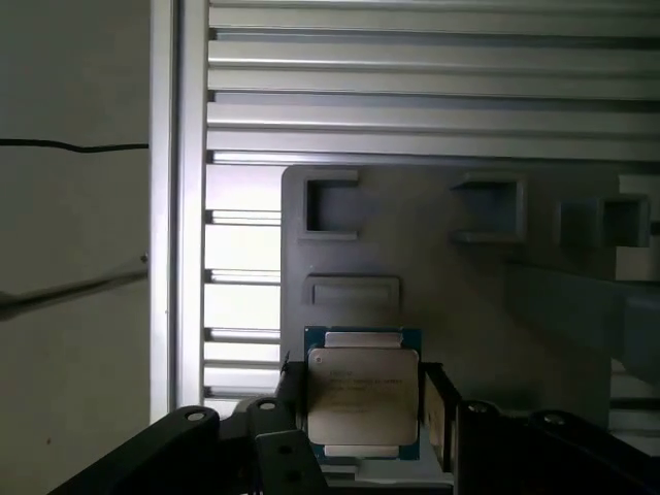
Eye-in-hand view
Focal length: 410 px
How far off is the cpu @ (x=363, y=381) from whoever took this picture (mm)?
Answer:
It's about 154 millimetres away.
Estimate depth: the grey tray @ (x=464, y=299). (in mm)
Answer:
Depth: 264 millimetres.
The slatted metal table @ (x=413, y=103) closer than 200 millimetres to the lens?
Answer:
nope
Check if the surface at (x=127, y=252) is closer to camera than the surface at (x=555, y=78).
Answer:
nope
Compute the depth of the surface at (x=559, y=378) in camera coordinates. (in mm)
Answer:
Close to 267 millimetres.
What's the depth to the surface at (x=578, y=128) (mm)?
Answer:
I'd say 263 millimetres.
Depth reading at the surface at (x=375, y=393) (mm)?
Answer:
154 millimetres or so.
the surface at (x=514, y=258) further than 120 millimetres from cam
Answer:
yep
